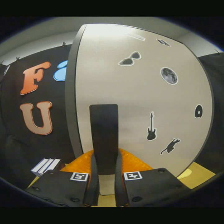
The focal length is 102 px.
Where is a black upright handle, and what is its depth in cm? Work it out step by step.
Position in the image: (104, 130)
Endpoints: (92, 140), (118, 139)
Size in pixels = √((118 - 92)² + (140 - 139)²) = 26 px
Real size ≈ 3.0 cm
Depth = focal length · real size / size in pixels = 102 · 3.0 / 26 = 11.8 cm
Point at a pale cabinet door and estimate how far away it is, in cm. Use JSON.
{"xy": [129, 93], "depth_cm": 15.1}
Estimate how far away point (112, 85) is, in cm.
14.6
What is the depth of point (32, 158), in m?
0.621
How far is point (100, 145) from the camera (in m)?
0.114
